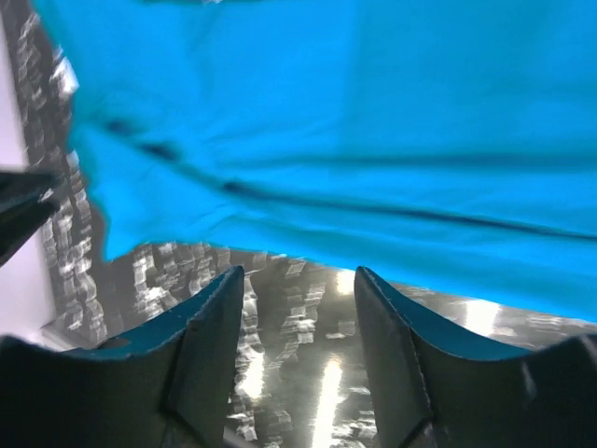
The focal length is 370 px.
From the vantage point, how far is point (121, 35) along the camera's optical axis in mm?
339

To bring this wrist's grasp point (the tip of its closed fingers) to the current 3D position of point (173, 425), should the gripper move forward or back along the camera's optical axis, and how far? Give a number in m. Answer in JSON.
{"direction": "back", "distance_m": 0.079}

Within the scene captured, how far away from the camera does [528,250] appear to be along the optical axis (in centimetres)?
23.6

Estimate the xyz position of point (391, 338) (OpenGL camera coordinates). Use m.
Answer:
(0.023, -0.028, -0.093)

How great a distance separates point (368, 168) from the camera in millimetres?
267

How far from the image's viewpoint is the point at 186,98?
0.324 m

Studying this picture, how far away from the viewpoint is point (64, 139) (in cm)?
43.8

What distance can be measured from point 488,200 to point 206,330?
210 millimetres

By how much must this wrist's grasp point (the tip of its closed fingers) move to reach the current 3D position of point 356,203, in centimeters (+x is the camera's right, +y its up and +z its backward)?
(4.4, 3.8, -13.1)

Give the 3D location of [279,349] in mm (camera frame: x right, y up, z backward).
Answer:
(-23, -125, -375)

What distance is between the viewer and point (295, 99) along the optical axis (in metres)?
0.279

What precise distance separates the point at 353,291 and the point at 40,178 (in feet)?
0.975

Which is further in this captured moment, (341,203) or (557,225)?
(341,203)

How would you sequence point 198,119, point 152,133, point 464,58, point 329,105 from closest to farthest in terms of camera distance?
point 464,58, point 329,105, point 198,119, point 152,133

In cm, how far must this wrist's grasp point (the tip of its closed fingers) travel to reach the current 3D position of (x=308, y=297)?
19.4

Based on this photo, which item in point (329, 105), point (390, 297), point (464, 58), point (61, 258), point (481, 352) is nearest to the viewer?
point (481, 352)

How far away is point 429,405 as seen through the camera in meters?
0.065

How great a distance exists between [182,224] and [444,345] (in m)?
0.320

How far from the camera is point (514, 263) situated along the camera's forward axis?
0.242 m

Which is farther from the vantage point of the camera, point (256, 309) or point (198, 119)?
point (256, 309)

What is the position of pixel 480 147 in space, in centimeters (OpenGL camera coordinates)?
(11.4, 5.2, -23.1)

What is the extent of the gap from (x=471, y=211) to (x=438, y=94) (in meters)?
0.079

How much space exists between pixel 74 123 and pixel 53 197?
130 millimetres

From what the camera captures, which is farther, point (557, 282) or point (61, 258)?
point (61, 258)

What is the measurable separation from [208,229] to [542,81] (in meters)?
0.282

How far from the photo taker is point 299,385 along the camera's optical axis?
14.85 inches

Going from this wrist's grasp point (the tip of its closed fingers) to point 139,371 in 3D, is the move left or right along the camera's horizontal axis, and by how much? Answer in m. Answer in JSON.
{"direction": "left", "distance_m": 0.023}
